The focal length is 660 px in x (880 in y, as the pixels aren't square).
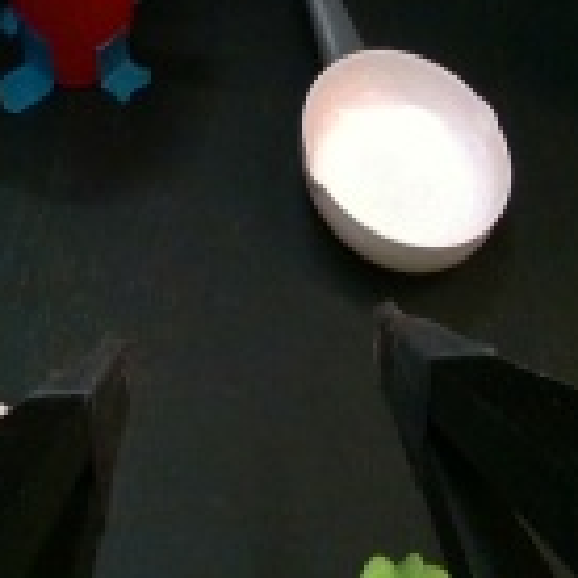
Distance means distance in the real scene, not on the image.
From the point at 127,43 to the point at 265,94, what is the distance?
0.093m

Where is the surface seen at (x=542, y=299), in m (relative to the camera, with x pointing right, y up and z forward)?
(0.148, -0.004, 0.398)

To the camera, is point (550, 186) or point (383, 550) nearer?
point (383, 550)

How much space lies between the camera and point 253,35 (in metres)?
0.442

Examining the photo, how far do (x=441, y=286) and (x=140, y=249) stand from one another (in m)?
0.171

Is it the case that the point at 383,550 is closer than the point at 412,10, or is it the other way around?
the point at 383,550

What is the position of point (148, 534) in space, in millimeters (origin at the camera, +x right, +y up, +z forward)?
(-62, -81, 290)

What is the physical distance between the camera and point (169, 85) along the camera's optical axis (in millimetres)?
406

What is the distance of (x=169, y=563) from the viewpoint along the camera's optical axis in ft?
0.942

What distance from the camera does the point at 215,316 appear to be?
1.123 feet

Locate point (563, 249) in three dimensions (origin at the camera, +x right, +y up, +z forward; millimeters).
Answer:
(170, 19, 421)

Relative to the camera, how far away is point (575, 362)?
382 mm

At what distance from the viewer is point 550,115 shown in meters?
0.478

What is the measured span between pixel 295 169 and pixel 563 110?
0.714 feet

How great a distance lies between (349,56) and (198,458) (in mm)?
210

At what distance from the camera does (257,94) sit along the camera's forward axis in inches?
16.46

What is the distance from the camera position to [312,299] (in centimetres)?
35.7

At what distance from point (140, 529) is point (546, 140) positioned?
339 mm

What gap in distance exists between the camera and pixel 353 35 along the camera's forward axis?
42.4 cm

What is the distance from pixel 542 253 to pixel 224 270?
200mm
